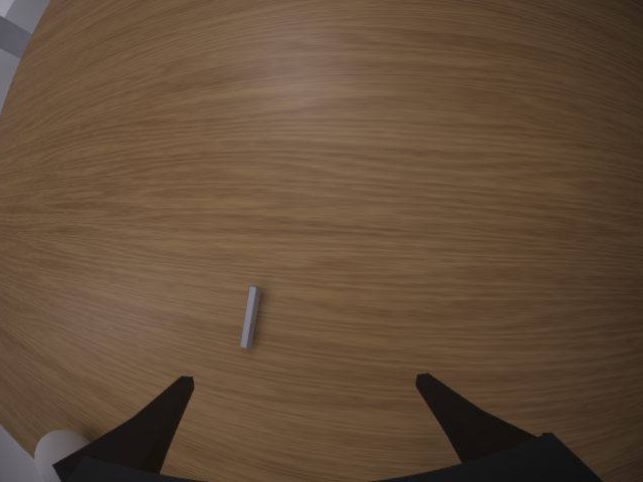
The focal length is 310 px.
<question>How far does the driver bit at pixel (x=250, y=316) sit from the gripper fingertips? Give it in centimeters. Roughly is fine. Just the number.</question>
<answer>7</answer>
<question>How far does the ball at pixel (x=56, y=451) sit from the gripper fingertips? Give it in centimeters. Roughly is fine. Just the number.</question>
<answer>25</answer>
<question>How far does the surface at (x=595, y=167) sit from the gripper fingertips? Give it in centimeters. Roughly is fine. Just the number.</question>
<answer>22</answer>
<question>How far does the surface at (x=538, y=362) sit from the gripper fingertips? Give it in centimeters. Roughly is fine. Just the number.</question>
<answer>14</answer>
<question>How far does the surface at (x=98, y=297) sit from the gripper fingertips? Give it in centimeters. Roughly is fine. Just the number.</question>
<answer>20</answer>
